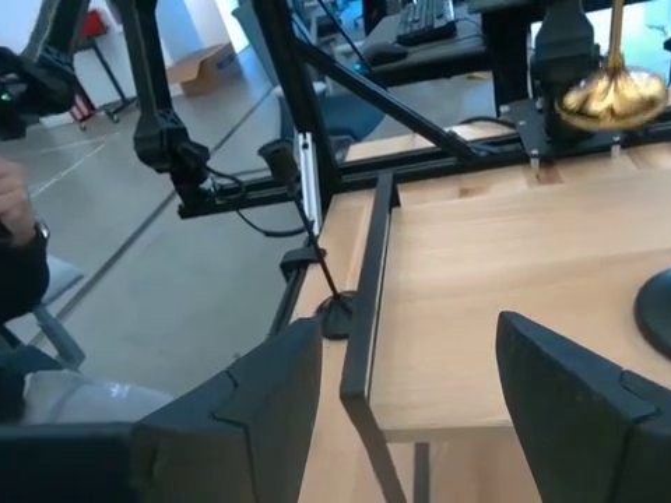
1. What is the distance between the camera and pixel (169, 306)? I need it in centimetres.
Its depth is about 205 centimetres.
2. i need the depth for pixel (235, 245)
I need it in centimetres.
Its depth is about 233 centimetres.
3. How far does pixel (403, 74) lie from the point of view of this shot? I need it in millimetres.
Somewhere near 1034 millimetres.
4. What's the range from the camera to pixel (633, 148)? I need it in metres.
About 0.58 metres.
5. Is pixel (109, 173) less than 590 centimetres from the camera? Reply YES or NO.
YES
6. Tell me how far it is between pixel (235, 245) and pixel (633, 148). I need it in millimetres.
The distance is about 1971 millimetres.
